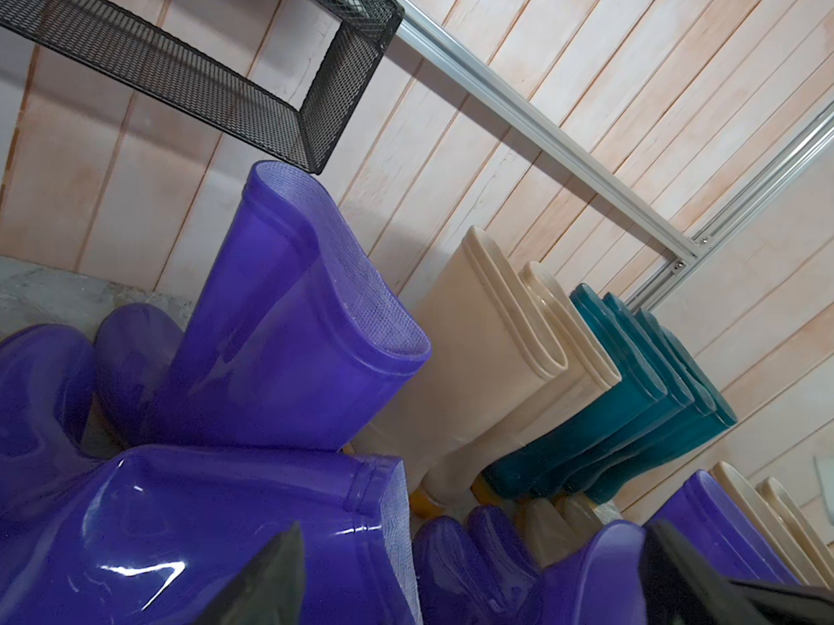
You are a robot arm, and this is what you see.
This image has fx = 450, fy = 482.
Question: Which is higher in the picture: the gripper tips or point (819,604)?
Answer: the gripper tips

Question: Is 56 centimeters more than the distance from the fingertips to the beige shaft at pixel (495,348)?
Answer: yes

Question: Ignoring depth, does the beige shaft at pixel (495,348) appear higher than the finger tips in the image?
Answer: yes

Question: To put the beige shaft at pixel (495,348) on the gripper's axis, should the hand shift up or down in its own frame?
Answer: down

